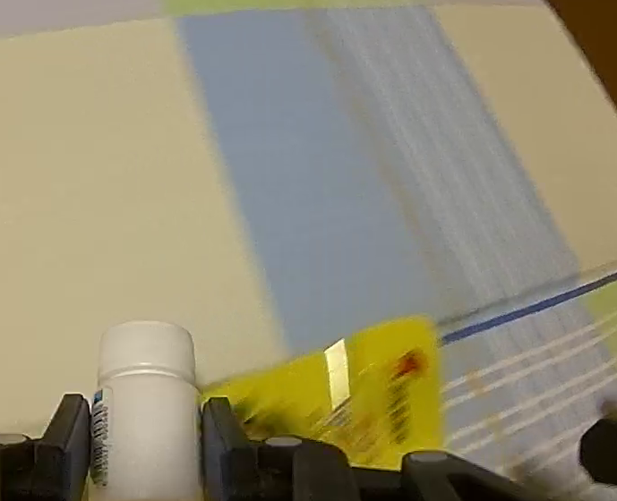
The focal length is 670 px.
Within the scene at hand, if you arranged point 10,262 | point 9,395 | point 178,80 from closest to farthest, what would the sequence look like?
point 9,395, point 10,262, point 178,80

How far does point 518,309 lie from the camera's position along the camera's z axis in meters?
0.26

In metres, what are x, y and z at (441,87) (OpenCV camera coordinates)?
(0.067, -0.078, 0.317)

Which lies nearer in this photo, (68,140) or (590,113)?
(68,140)

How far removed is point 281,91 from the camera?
28.2 centimetres

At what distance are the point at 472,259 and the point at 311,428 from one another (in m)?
0.10

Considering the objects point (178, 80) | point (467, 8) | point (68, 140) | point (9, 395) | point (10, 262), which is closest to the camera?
point (9, 395)

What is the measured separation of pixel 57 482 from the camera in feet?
0.32

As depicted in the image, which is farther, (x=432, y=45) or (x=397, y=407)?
(x=432, y=45)

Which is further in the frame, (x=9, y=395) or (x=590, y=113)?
(x=590, y=113)

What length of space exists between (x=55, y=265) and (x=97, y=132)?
6.0 centimetres

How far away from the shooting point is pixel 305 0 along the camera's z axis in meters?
0.32

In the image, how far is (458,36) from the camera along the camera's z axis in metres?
0.34

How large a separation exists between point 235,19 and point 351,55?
57 mm

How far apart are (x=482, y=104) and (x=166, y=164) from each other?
0.538ft

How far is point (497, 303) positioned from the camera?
26.0 centimetres

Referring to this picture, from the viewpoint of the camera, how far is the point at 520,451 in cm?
23.1

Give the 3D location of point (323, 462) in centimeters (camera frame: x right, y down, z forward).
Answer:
(0.3, 3.2, 9.8)

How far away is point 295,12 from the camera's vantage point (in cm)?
31.3

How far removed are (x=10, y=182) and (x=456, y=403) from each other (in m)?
0.18

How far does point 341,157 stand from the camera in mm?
273

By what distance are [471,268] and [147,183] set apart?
0.13 m

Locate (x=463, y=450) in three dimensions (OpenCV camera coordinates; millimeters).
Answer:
(57, 69, 224)
